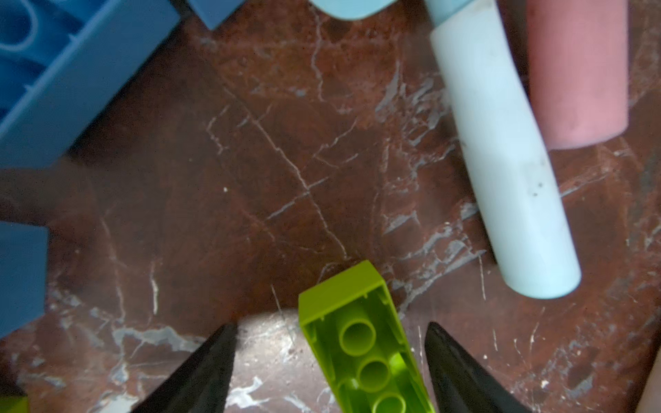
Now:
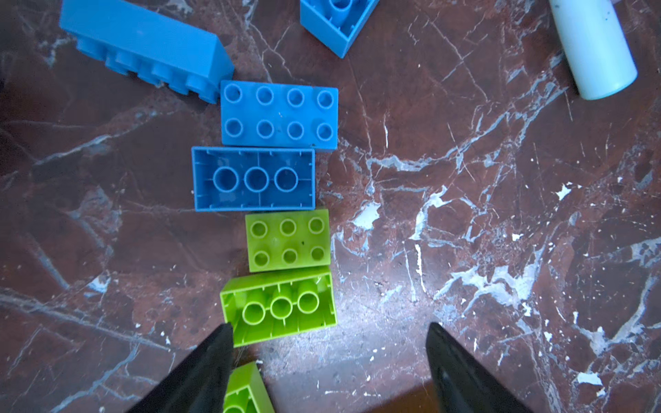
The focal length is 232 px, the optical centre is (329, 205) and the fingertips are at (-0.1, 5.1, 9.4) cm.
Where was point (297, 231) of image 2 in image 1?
out of view
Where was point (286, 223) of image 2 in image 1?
out of view
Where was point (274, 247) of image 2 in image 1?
out of view
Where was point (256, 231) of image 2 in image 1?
out of view
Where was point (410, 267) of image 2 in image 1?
out of view
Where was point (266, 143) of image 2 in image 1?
out of view
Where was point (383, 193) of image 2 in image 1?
[145, 382]
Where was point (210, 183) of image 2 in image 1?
out of view
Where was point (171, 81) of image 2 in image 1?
out of view
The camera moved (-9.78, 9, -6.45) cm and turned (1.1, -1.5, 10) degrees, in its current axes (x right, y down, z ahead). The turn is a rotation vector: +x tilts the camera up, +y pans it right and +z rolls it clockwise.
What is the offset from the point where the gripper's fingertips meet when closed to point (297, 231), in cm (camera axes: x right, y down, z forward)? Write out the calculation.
In image 1: out of view, so can't triangulate
Estimated depth ~ 13.7 cm
Right of the camera = (x - centre x) * depth / focal length = (297 - 329) * 13.7 / 232 = -1.9 cm
Down from the camera = (y - centre y) * depth / focal length = (231 - 205) * 13.7 / 232 = 1.5 cm
From the fingertips = (right, down, depth) - fingertips = (-1.9, 1.5, 13.7) - (-0.1, 5.1, 9.4) = (-1.8, -3.6, 4.3) cm
Is that point where the fingertips would close? no
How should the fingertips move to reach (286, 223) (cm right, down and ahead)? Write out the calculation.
In image 1: out of view, so can't triangulate
Estimated depth ~ 13.5 cm
Right of the camera = (x - centre x) * depth / focal length = (286 - 329) * 13.5 / 232 = -2.5 cm
Down from the camera = (y - centre y) * depth / focal length = (223 - 205) * 13.5 / 232 = 1.0 cm
From the fingertips = (right, down, depth) - fingertips = (-2.5, 1.0, 13.5) - (-0.1, 5.1, 9.4) = (-2.4, -4.1, 4.1) cm
Is that point where the fingertips would close? no
